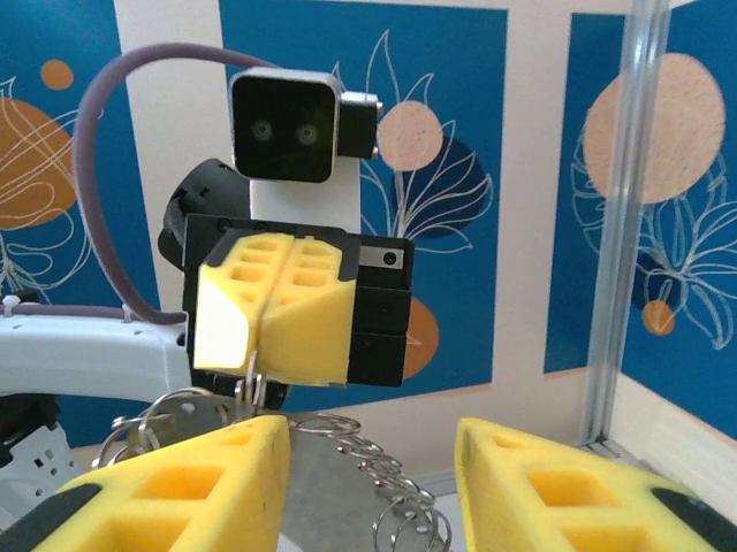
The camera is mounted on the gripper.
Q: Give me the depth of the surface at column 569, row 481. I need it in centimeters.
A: 7.1 centimeters
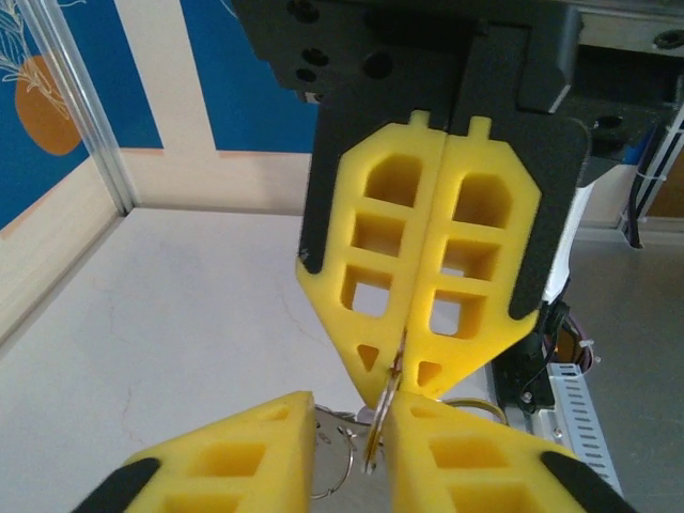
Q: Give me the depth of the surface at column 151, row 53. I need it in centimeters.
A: 72.2 centimeters
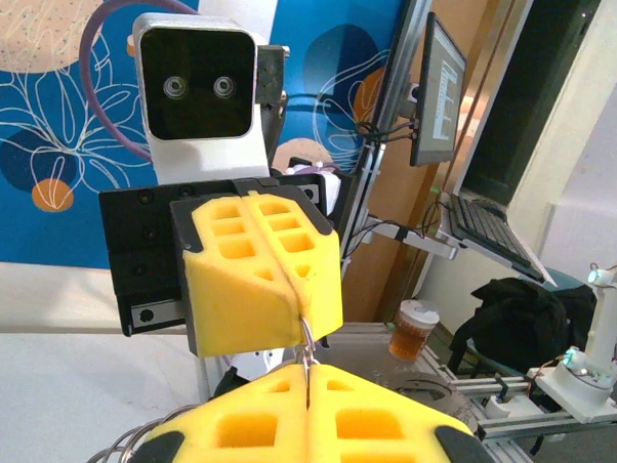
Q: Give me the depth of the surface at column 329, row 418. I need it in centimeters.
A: 6.8 centimeters
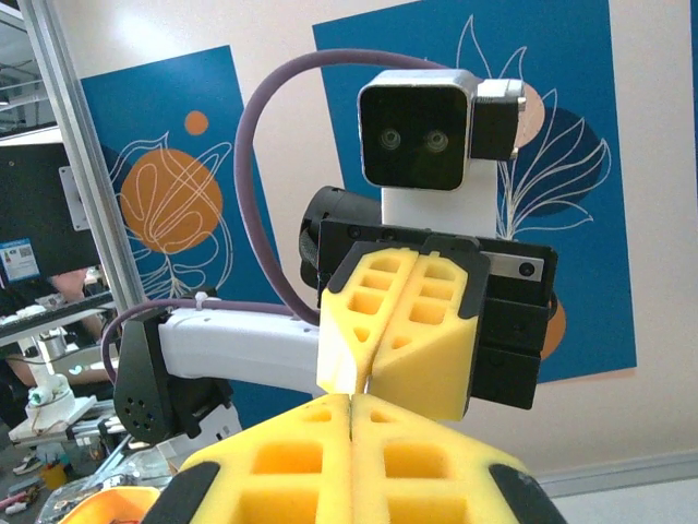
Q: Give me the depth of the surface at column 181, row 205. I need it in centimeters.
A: 67.3 centimeters
